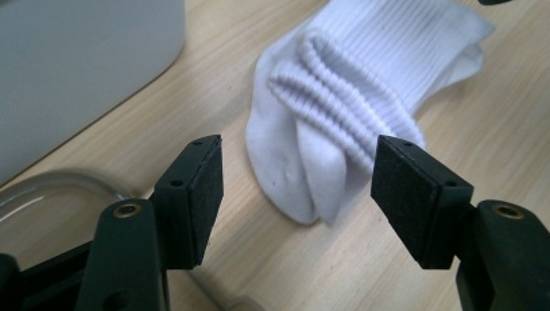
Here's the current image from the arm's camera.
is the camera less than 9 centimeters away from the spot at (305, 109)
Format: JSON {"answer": false}
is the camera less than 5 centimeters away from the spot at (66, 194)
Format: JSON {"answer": false}
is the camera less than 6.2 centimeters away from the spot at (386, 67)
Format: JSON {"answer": false}
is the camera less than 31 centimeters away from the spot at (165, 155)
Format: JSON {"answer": true}
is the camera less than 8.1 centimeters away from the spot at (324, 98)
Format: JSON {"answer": false}
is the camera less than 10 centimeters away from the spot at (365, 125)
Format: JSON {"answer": false}
